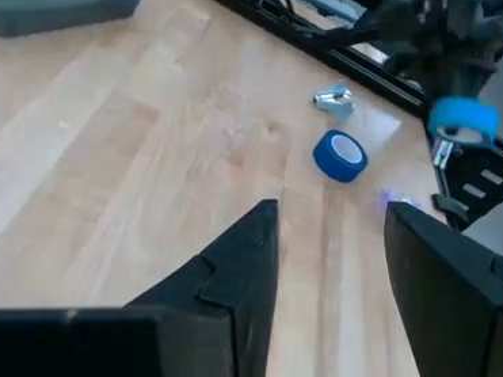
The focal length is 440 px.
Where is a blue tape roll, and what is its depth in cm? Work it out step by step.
Pixel: (340, 157)
Edges: (320, 139), (359, 173)
Span in the image = sqrt((359 - 320)^2 + (173 - 139)^2) = 52 px
Real span ≈ 5.8 cm
Depth = focal length * real span / span in the image = 440 * 5.8 / 52 = 49.1 cm
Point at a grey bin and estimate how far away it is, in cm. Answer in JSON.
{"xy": [15, 6], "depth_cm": 37.2}
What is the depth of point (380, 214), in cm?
49.6
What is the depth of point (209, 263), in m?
0.072
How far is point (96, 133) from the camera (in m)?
0.369
